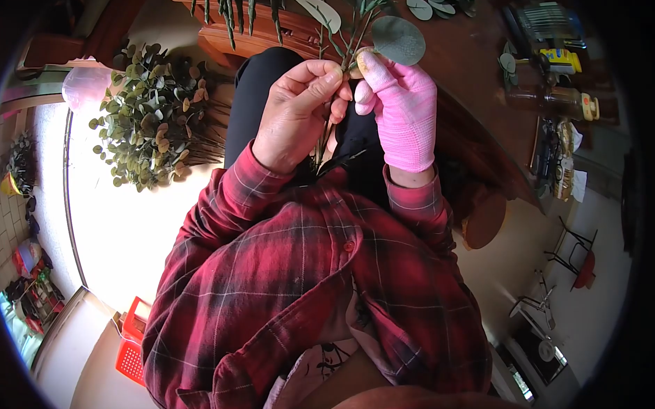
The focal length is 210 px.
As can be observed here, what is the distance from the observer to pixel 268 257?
0.585 feet

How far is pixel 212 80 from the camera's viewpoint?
61.3cm

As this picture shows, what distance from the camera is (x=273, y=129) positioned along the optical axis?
0.190 metres

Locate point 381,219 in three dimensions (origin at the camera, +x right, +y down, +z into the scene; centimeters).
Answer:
(6.6, 1.8, 25.6)

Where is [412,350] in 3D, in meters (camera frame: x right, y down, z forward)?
(0.066, 0.108, 0.123)

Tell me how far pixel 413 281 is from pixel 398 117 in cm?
15.3

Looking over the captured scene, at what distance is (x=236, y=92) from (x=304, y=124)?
223 mm

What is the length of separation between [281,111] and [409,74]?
0.424ft

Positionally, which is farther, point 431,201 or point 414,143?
point 431,201

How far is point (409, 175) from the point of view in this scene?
221 millimetres

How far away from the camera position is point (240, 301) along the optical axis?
14.5 cm

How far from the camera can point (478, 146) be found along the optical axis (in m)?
0.477

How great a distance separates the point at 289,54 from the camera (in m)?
0.307

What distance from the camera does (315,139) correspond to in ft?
0.746

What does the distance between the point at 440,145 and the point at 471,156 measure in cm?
12.1

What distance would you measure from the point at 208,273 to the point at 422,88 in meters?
0.268

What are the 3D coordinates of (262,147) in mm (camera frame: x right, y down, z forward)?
(-64, -57, 201)

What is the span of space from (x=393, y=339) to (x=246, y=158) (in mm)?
223

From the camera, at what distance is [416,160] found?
0.638 feet
